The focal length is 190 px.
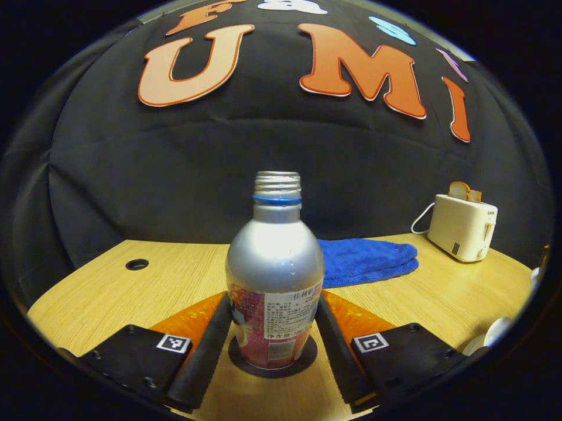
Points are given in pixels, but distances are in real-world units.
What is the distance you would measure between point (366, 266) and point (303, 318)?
0.192 metres

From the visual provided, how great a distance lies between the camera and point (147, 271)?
0.240 metres

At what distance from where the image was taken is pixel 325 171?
334 mm

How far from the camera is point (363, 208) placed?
379 mm

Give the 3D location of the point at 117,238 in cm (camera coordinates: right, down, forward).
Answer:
(-39.8, 7.6, 32.4)

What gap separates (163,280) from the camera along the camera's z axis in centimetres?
22.6

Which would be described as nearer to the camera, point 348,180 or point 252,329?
point 252,329

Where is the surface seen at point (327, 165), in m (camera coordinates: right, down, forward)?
(0.087, -0.095, 0.331)

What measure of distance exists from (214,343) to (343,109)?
1.312 ft

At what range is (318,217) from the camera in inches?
14.58

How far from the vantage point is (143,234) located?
33.8 centimetres

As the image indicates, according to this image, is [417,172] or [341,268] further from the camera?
[417,172]

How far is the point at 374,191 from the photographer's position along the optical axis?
368mm

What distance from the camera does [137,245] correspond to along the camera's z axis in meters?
0.323

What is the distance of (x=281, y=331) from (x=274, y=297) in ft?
0.111

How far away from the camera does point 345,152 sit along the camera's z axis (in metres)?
0.325

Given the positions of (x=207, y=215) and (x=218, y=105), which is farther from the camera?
(x=207, y=215)

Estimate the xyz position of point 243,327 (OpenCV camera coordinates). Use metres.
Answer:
(-0.023, 0.086, 0.098)

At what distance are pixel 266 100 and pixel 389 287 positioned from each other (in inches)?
15.37

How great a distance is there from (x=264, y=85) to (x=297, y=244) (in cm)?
32.2

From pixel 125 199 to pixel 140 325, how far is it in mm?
305

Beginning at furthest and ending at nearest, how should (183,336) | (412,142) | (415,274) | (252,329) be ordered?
(412,142), (415,274), (252,329), (183,336)

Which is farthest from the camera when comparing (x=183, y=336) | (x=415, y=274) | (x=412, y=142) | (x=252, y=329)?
(x=412, y=142)
